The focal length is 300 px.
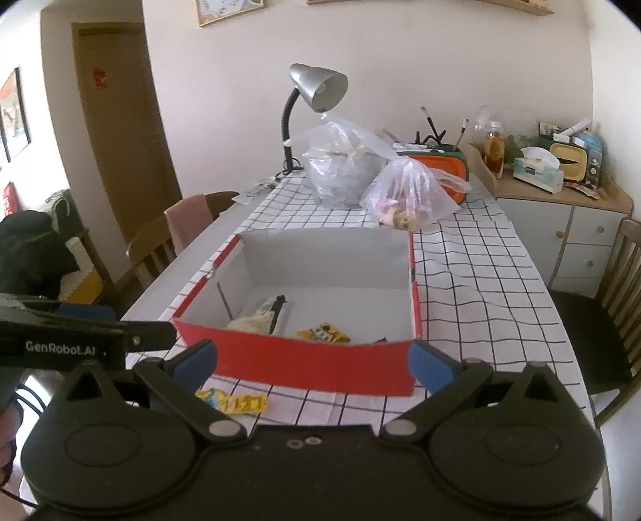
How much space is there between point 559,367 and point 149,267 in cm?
100.7

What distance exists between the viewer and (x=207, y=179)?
4.019 ft

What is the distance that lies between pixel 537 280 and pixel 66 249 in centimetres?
210.7

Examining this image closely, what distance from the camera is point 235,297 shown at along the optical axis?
1.521ft

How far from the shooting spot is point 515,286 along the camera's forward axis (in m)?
0.425

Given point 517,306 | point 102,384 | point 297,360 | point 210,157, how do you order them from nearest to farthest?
1. point 102,384
2. point 297,360
3. point 517,306
4. point 210,157

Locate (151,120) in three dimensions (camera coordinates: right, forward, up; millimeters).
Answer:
(-1465, 2125, 1360)

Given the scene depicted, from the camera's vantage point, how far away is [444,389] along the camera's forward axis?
69mm

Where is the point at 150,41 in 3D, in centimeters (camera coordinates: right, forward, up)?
(-72.3, 86.0, 101.2)

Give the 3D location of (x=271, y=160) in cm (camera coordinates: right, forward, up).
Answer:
(-17.4, 111.8, 44.2)

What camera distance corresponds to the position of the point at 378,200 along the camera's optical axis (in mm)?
645

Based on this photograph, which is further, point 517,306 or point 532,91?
point 532,91

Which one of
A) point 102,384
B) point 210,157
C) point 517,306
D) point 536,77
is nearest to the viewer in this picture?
point 102,384

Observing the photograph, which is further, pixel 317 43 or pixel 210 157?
pixel 210 157

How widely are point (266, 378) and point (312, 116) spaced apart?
3.129 feet

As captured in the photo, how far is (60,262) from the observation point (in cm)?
126.3

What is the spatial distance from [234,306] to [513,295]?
1.494 ft

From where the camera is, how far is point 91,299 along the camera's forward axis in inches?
59.66

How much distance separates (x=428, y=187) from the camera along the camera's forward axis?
1.813 feet

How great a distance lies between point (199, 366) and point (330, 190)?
0.692 metres

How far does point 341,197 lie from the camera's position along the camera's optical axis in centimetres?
74.3

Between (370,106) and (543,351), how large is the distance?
0.929 m

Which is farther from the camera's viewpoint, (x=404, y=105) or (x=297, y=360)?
(x=404, y=105)
